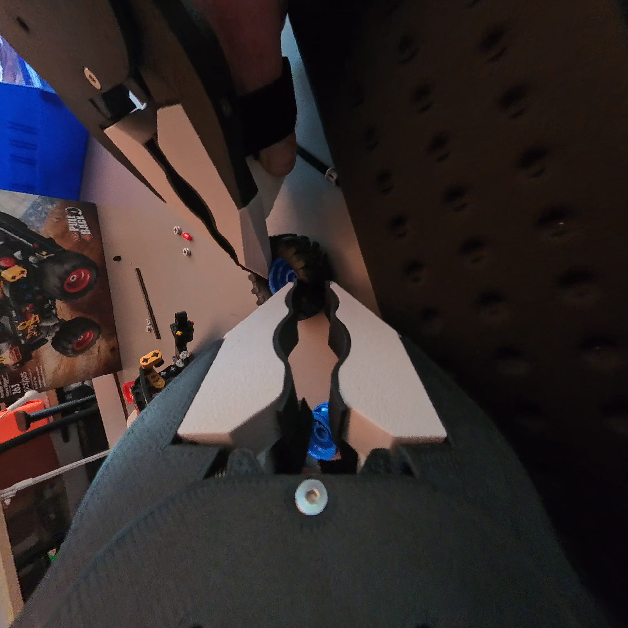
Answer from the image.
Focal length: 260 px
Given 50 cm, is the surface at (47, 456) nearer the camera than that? no
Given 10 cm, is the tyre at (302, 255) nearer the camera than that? no
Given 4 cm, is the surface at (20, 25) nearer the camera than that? no
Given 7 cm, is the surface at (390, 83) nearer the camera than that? no
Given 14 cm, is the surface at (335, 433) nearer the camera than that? yes
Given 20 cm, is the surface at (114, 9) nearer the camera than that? yes
